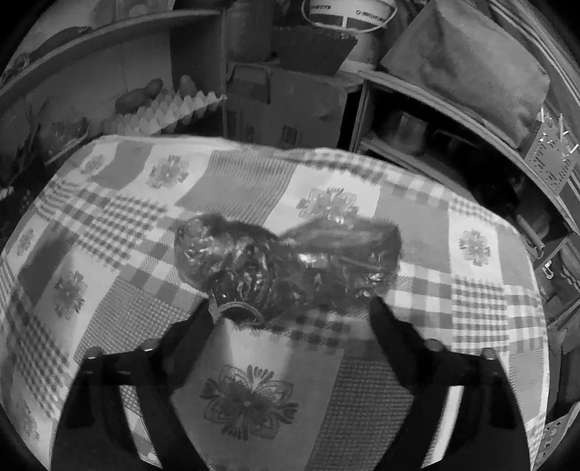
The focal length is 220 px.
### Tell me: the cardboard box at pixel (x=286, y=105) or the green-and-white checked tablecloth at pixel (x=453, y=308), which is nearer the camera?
the green-and-white checked tablecloth

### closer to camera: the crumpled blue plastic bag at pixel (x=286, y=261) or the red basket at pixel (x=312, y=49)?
the crumpled blue plastic bag

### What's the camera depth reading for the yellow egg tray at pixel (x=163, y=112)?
42.4 cm

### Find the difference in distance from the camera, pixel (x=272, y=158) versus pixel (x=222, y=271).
9.8 cm

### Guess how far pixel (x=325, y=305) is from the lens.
12.9 cm

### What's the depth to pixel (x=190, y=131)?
50.1 cm

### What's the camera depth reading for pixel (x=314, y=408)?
9.1 cm

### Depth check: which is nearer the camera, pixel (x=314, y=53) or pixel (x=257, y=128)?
pixel (x=314, y=53)

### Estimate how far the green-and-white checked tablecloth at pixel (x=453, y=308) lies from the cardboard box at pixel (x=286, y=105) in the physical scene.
50.3 cm

